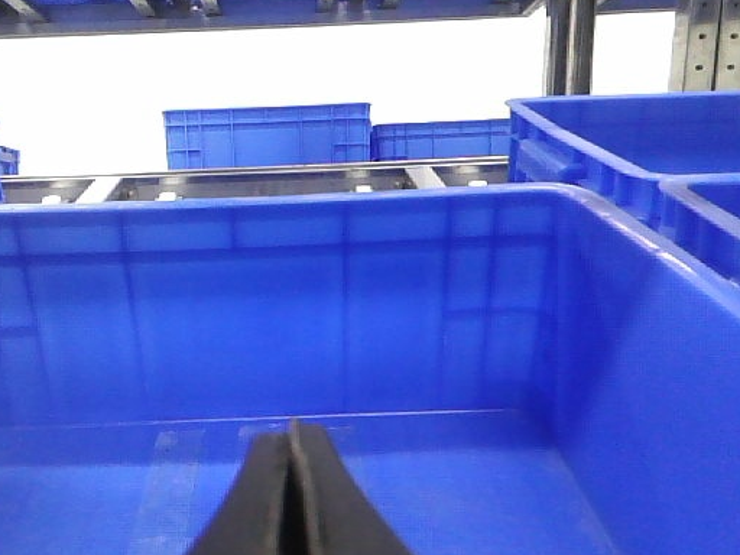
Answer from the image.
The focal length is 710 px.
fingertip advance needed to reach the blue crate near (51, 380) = 335mm
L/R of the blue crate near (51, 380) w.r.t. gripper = Left
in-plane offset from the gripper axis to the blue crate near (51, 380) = Left by 158mm / down by 159mm
